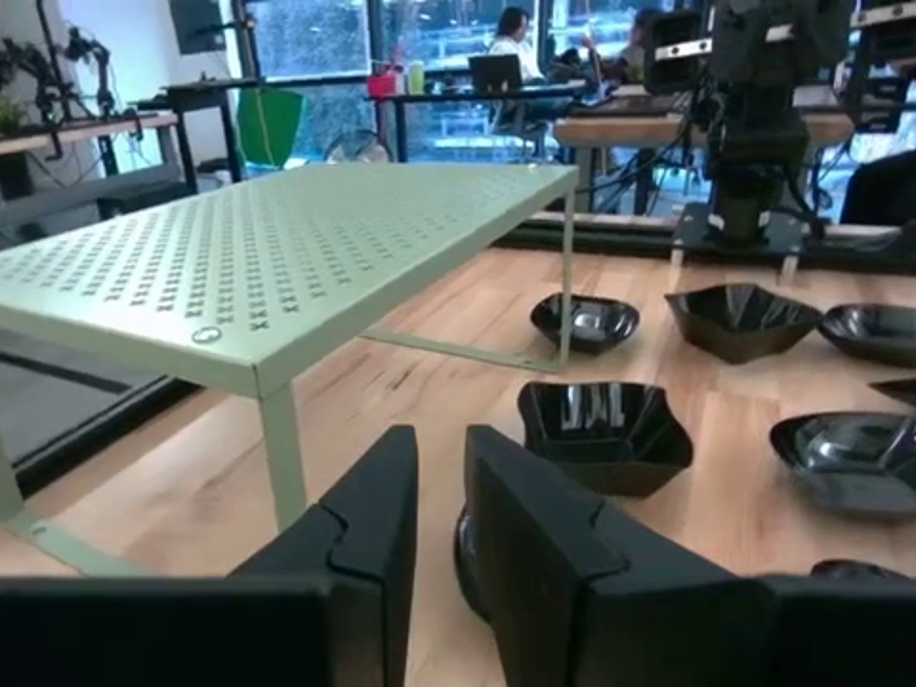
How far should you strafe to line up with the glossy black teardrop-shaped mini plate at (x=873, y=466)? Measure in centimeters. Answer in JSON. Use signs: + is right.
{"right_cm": 24.1}

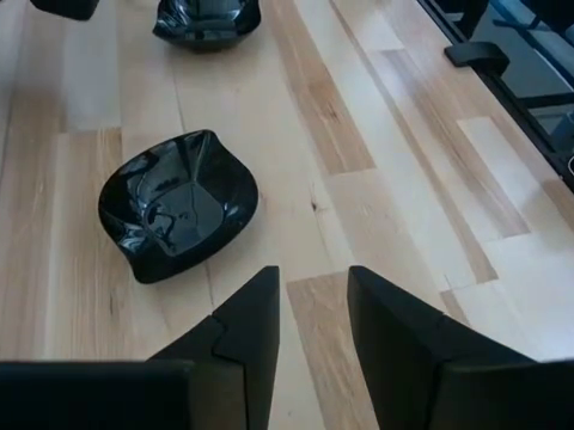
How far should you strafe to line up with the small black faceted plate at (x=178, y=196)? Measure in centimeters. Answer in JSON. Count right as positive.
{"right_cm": -7.2}

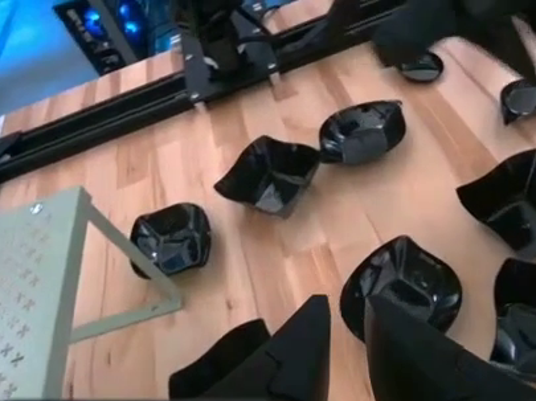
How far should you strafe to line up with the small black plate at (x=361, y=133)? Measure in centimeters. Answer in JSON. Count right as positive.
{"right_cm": 4.2}

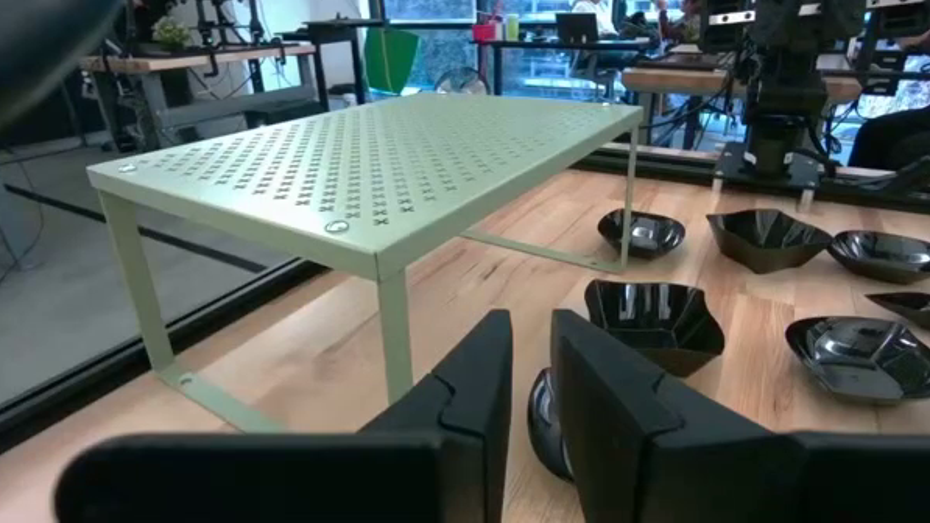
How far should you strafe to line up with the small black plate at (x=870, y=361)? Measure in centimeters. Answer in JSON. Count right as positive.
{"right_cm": 23.7}

